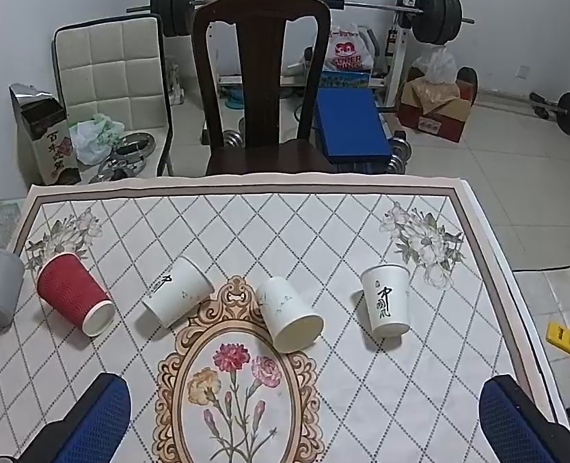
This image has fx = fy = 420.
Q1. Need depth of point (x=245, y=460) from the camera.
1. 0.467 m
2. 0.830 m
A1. 1. 0.467 m

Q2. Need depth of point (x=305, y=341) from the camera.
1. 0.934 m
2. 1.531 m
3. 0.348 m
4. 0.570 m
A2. 4. 0.570 m

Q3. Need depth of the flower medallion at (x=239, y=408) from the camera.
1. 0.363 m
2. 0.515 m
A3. 2. 0.515 m

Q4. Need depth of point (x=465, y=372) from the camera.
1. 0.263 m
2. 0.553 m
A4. 2. 0.553 m

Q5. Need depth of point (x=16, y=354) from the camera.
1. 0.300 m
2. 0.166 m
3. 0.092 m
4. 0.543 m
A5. 4. 0.543 m

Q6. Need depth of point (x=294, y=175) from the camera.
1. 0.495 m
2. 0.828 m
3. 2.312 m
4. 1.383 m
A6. 2. 0.828 m

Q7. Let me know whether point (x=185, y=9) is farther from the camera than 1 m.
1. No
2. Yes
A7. 2. Yes

